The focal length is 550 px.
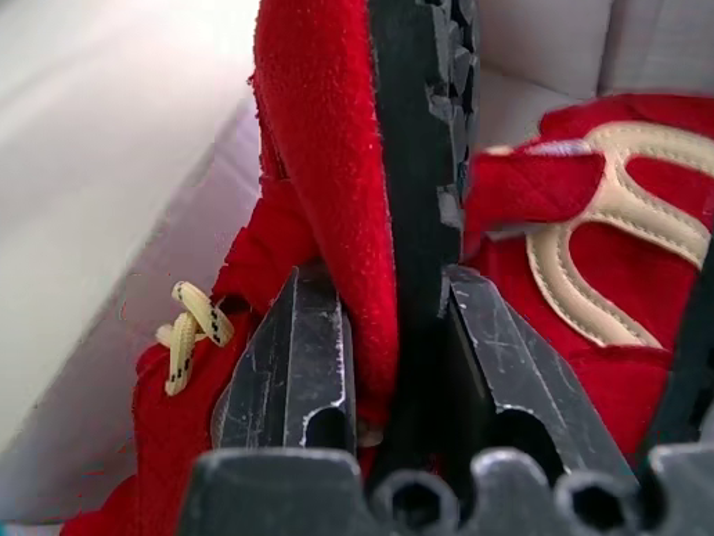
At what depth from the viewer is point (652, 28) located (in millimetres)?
150

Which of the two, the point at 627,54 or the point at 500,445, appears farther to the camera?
the point at 627,54

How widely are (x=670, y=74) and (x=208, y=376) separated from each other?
15.1 cm

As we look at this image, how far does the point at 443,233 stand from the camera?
76mm

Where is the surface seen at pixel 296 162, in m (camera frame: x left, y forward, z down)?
(0.009, 0.078, -0.015)

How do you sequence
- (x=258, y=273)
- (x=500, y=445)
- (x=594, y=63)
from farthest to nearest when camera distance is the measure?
1. (x=594, y=63)
2. (x=258, y=273)
3. (x=500, y=445)

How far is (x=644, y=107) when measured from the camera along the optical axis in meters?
0.157

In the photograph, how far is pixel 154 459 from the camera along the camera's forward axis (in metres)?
0.134

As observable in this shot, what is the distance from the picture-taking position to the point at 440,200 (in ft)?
0.248

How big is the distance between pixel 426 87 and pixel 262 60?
26 mm

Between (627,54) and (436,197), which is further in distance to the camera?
(627,54)

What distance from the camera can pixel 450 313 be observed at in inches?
2.97

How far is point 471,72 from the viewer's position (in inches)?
3.89

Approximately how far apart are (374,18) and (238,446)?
0.056m

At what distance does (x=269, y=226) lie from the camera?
11.4cm

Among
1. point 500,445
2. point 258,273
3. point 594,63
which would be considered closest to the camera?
point 500,445

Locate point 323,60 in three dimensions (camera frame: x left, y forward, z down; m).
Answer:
(0.005, 0.073, -0.028)

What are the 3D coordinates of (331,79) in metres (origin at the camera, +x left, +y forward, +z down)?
(0.003, 0.072, -0.025)

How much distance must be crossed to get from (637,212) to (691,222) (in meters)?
0.012

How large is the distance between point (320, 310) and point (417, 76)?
34 mm

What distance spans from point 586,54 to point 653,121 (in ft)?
0.108

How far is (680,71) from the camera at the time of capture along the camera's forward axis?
15.4 centimetres

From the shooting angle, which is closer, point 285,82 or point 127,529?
point 285,82
